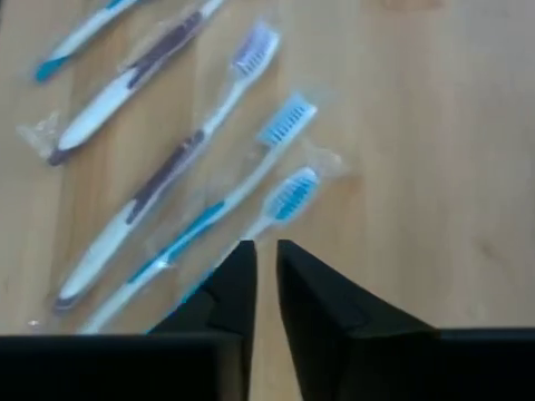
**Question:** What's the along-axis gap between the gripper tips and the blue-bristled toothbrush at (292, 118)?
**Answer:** About 8.6 centimetres, forward only.

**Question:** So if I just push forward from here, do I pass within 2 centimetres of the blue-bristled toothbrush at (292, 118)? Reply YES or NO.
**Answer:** NO

